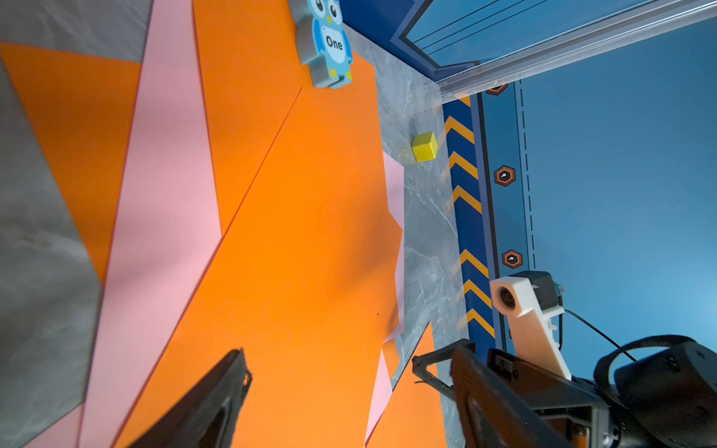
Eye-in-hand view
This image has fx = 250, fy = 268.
whats the distance gripper tips -> the orange sheet at pixel (x=75, y=90)
Report lengths in centimeters. Format: JSON

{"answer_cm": 14.4}

How far are the pincers' tips from the blue owl toy in centimeters? Format: JSON

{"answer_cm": 21.1}

Lateral offset direction of the pink paper at pixel (x=168, y=230) relative to the TCP: left or right? Format: JSON

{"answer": "left"}

Based on this wrist cam shot, is the small yellow cube at pixel (x=424, y=145) left of where the TCP is now? Format: JSON

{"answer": false}

The pink paper at pixel (x=168, y=230): still ahead of the fingertips after they advance 2cm in the direction they face? Format: JSON

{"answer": true}

